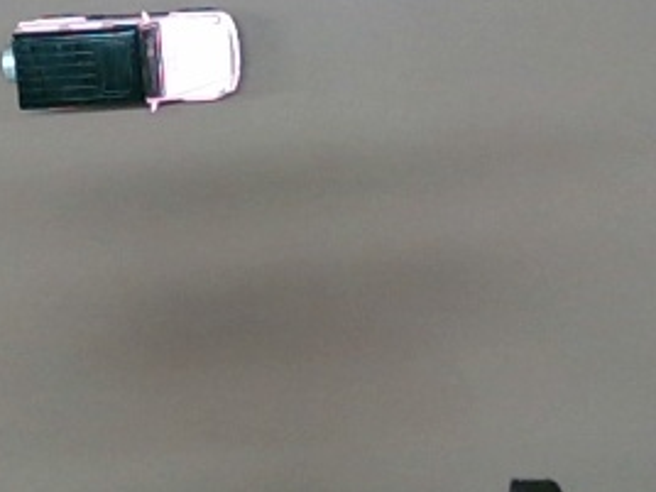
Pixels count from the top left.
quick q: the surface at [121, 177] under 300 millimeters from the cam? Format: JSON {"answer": false}
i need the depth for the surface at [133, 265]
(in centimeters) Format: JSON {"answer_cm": 59}
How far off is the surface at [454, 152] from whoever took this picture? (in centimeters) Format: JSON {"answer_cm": 58}
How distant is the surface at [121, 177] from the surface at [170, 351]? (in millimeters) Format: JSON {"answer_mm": 117}
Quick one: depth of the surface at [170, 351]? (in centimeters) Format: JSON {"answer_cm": 61}
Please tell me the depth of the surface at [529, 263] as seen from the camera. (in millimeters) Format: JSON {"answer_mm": 602}
